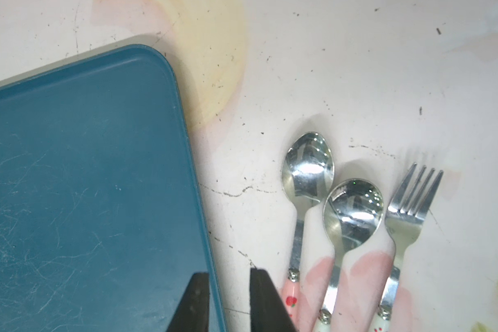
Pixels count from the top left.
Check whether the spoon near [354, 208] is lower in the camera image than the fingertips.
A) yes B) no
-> B) no
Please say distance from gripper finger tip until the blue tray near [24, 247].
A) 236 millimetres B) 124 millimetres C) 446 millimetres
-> A) 236 millimetres
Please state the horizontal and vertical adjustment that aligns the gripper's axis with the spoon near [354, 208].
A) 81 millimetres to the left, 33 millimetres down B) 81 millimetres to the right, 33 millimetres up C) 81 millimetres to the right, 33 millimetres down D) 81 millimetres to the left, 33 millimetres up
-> C) 81 millimetres to the right, 33 millimetres down
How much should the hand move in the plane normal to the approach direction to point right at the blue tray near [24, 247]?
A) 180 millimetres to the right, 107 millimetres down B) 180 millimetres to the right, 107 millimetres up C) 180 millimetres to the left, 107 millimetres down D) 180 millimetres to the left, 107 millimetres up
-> C) 180 millimetres to the left, 107 millimetres down
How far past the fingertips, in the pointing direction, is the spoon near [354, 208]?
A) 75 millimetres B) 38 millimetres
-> A) 75 millimetres
